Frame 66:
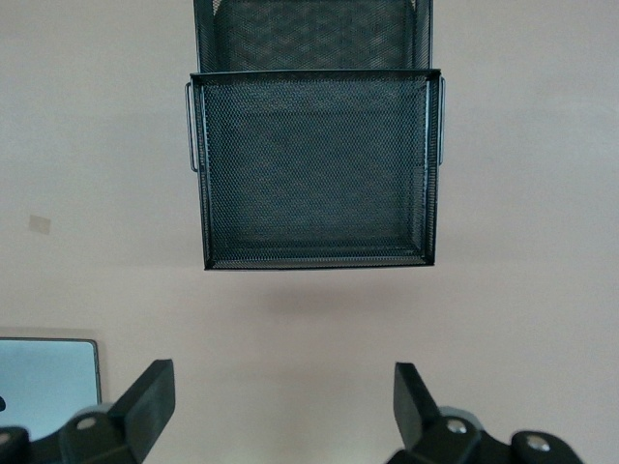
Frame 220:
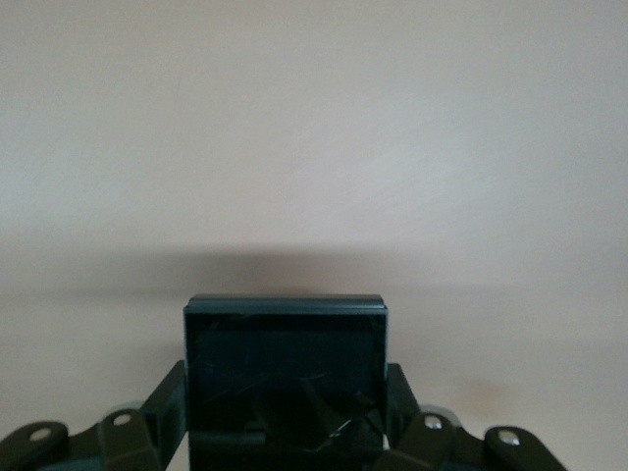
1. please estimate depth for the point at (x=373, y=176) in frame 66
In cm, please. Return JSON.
{"value_cm": 52.8}
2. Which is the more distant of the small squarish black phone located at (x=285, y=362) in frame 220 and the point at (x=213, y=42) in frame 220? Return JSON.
{"value": "point at (x=213, y=42) in frame 220"}
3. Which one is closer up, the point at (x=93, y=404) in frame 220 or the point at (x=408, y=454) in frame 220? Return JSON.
{"value": "point at (x=408, y=454) in frame 220"}
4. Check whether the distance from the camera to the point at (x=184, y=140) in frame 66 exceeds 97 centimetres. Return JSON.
{"value": false}
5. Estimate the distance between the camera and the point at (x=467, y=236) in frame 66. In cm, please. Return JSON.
{"value_cm": 54.8}
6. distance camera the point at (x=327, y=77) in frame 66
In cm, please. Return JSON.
{"value_cm": 38.0}
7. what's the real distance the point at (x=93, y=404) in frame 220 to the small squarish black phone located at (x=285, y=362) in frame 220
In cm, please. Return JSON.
{"value_cm": 17.6}
